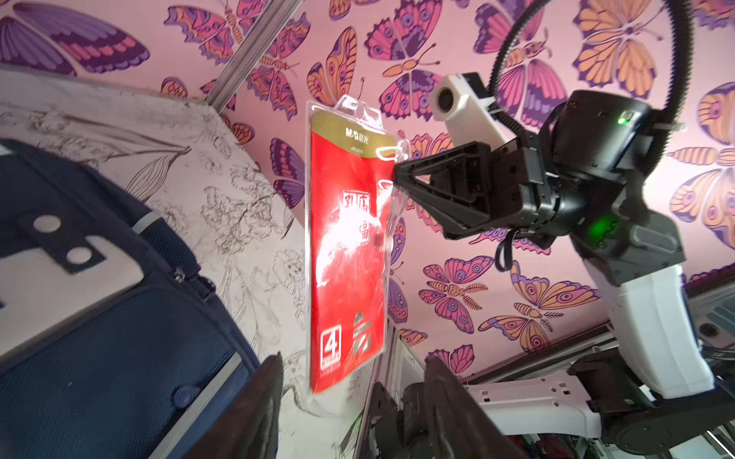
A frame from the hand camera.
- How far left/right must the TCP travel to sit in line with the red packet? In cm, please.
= left by 0.3
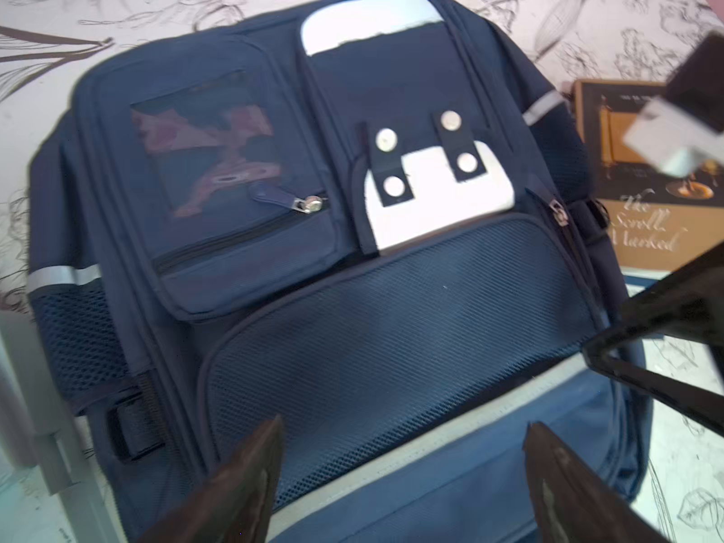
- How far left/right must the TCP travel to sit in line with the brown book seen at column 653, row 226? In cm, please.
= right by 23.2
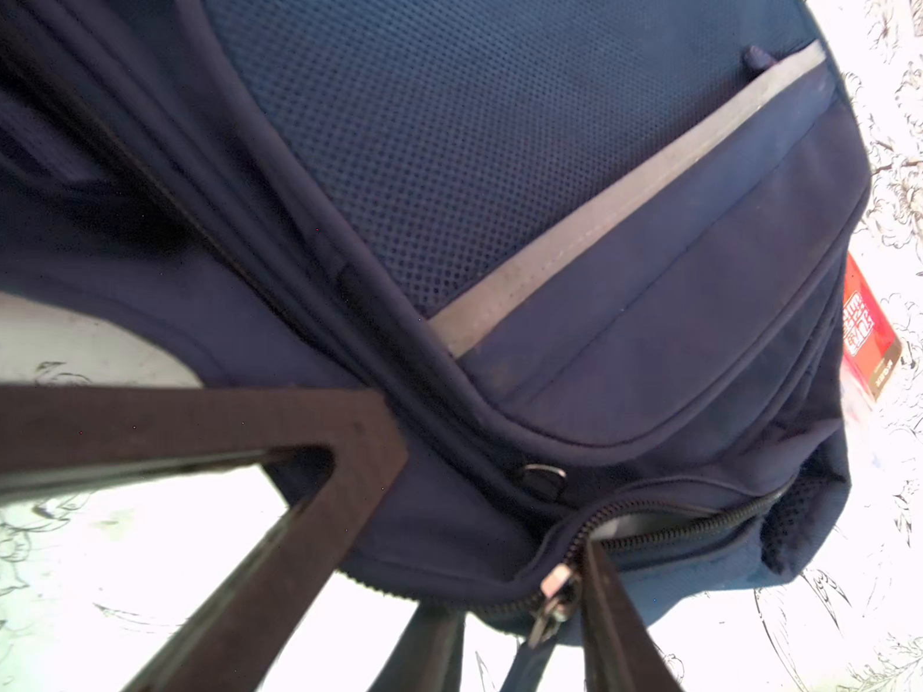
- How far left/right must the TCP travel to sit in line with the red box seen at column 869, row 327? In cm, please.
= right by 27.9
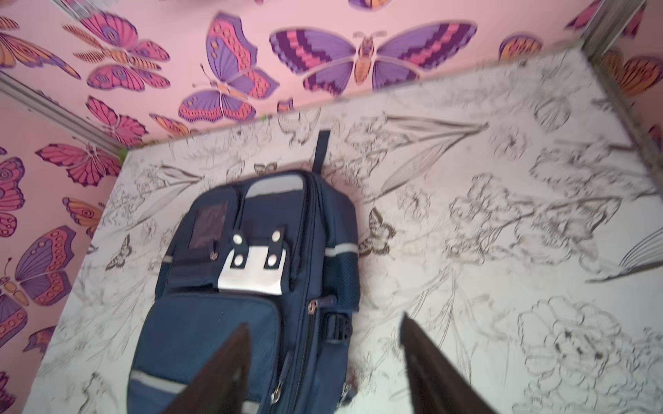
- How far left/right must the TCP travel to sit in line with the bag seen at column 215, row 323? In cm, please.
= left by 14.5
